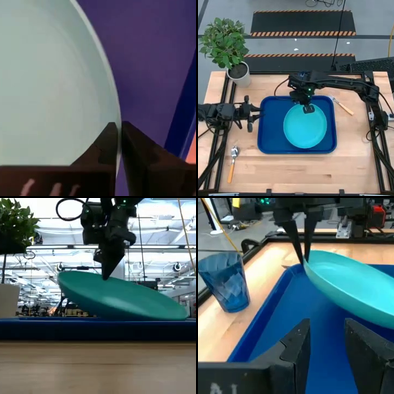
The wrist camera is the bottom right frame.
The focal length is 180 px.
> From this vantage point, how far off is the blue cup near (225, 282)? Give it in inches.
I'd say 13.7 inches.
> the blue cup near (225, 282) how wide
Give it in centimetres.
It measures about 7.3 centimetres.
